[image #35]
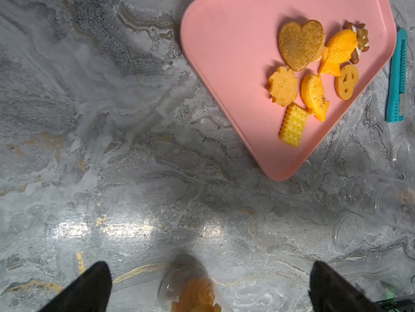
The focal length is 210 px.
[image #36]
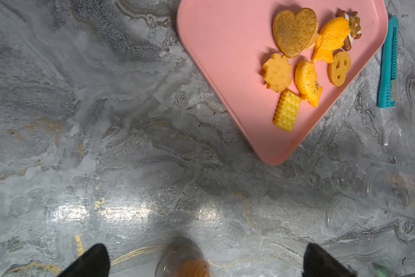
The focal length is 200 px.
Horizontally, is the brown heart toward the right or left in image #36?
right
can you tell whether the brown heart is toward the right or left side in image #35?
right
